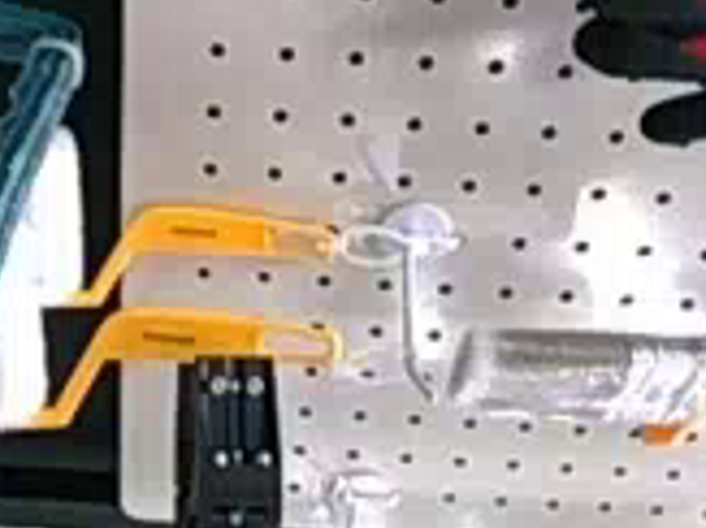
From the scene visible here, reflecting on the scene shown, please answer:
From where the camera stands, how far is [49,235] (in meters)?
0.401

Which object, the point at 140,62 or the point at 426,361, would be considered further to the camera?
the point at 426,361

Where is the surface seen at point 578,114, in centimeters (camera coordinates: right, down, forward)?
(9.4, -6.5, 42.0)

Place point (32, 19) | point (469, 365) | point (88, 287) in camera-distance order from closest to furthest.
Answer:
point (32, 19) < point (469, 365) < point (88, 287)

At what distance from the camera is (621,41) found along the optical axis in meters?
0.273

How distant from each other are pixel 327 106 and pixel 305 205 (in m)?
0.051

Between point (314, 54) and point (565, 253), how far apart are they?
157 millimetres

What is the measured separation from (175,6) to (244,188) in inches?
3.62

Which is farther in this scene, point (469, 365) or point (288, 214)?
point (288, 214)

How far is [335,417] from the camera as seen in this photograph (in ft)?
1.687

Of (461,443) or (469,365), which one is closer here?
(469,365)

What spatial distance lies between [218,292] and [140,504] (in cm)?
16.2

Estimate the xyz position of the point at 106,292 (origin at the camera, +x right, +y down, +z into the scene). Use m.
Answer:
(-0.130, 0.015, 0.484)

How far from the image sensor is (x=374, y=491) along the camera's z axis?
1.787ft

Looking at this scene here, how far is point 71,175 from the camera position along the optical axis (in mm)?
396

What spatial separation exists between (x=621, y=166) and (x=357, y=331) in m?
0.145

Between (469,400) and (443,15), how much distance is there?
6.08 inches

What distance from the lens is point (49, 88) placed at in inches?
9.65

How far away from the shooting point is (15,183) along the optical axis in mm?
205

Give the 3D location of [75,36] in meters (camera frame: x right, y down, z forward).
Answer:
(-0.087, -0.072, 0.281)

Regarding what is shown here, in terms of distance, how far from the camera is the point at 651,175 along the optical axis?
44.2 cm

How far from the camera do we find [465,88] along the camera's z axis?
40.8cm

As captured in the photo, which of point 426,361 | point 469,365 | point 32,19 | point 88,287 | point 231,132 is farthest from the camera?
point 426,361
